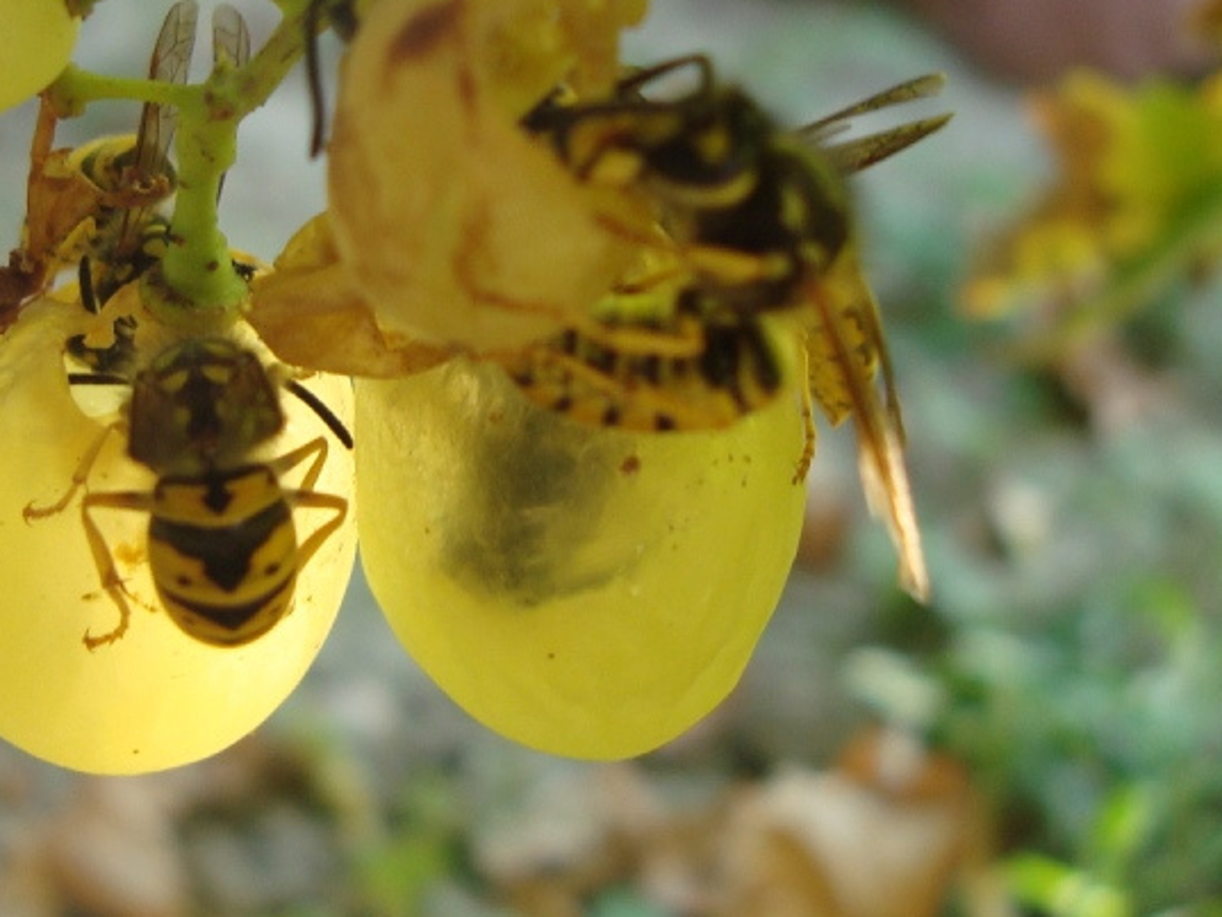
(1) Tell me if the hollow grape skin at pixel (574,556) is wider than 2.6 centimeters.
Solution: No
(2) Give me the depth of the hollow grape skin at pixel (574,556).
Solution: It's 7.7 centimeters away.
